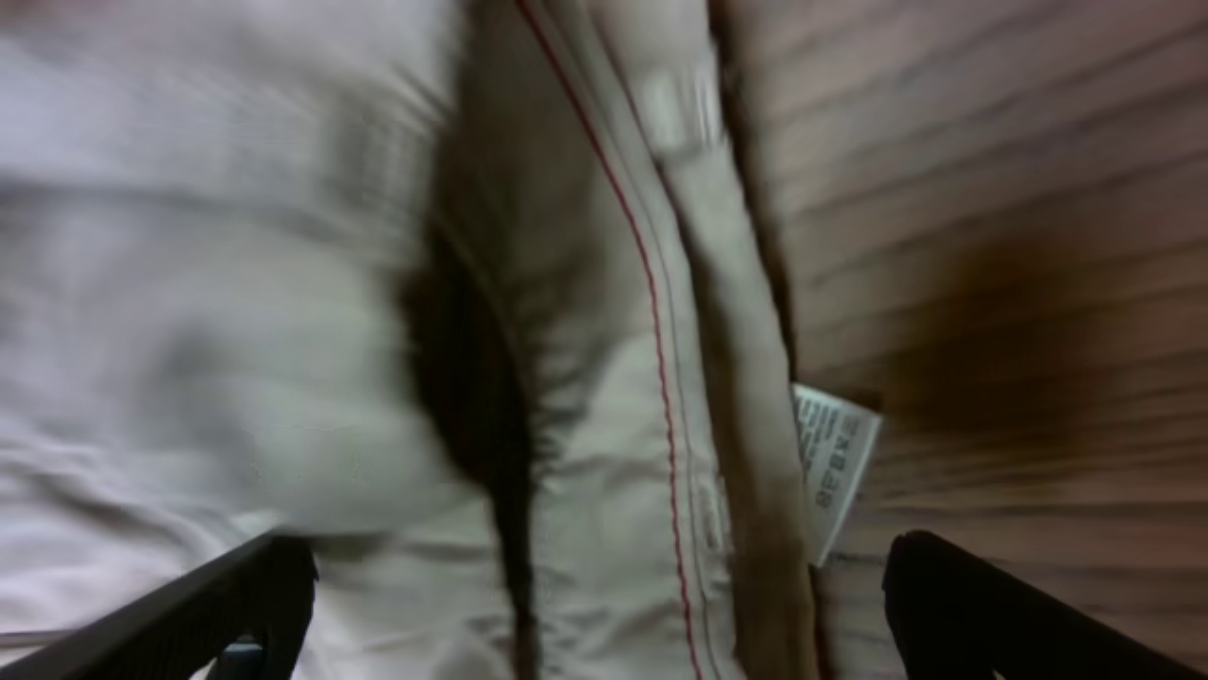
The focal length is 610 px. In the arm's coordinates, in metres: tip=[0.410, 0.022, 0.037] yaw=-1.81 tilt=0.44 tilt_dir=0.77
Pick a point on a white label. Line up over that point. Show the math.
White label: at (837, 424)
Going straight down, the gripper lands at: (669, 463)
Offset right in the picture ≈ 0.033 m
Offset up in the picture ≈ 0.012 m
Picture right, in the arm's axes = (cos(yaw), sin(yaw)) = (cos(-1.81), sin(-1.81)) = (-0.237, -0.972)
Picture up, in the arm's axes = (-sin(yaw), cos(yaw)) = (0.972, -0.237)
Move = offset right · picture right + offset up · picture up = 0.033 · (-0.237, -0.972) + 0.012 · (0.972, -0.237) = (0.004, -0.035) m
Target = tip + move = (0.410, 0.022) + (0.004, -0.035) = (0.414, -0.013) m
Distance to move = √(0.004² + (-0.035)²) = 0.035 m
Lined up to begin with (within 0.02 m)? 0.035 ≥ 0.02, so no
